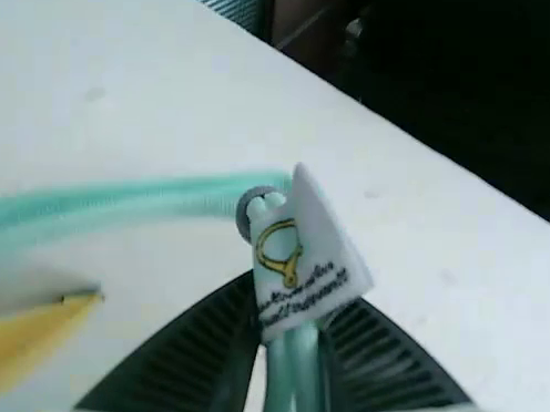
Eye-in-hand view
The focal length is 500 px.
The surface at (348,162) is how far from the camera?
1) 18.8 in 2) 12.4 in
1)
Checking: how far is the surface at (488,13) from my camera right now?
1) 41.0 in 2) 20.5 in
2)
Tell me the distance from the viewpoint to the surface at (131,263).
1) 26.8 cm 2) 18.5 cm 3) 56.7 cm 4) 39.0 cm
4)
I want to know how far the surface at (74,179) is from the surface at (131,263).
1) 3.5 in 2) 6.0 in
1)
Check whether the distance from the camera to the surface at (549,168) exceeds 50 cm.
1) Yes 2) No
1)
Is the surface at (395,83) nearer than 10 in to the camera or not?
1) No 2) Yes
1)
